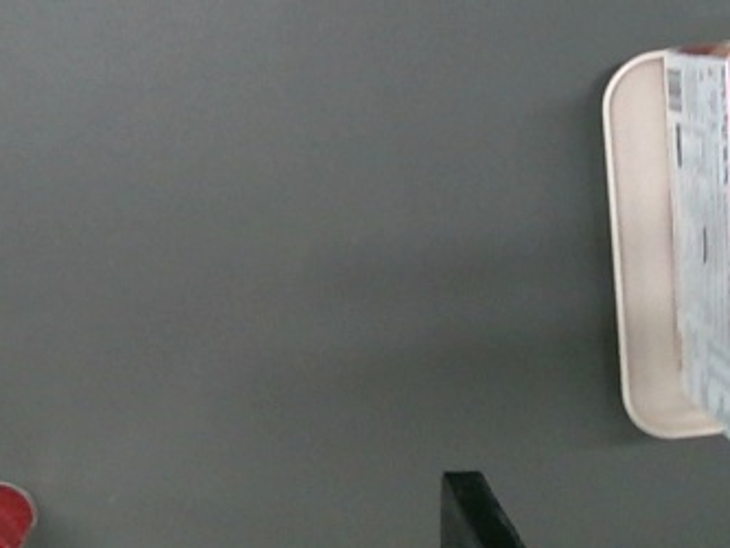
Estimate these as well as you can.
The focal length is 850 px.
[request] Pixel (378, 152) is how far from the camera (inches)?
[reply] 22.6 inches
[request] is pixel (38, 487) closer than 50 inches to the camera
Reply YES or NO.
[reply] YES
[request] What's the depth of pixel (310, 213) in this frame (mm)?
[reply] 580 millimetres
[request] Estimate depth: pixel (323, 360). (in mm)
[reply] 604 millimetres
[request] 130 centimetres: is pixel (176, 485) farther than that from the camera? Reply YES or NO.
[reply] NO
